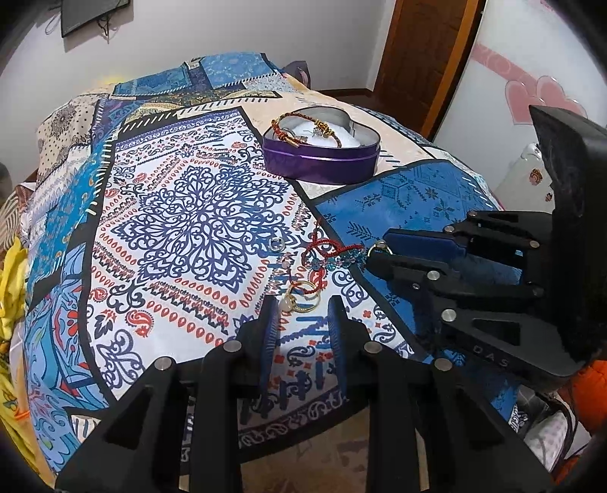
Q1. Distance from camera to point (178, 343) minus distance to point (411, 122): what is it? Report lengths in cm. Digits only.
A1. -152.1

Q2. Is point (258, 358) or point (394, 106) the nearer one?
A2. point (258, 358)

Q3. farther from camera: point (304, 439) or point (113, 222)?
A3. point (113, 222)

